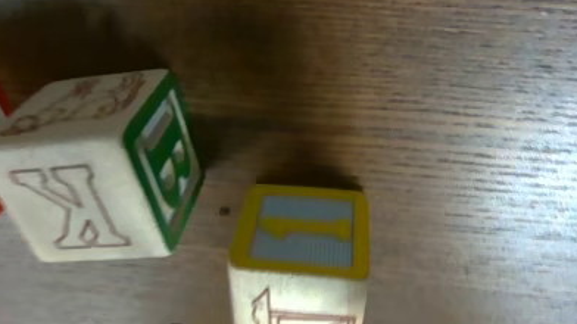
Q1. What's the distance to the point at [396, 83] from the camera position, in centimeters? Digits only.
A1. 10.4

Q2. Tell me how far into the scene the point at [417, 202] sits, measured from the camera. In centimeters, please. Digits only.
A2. 12.1

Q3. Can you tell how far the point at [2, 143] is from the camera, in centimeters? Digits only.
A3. 8.7

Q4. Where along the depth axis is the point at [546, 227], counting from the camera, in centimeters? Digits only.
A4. 12.0

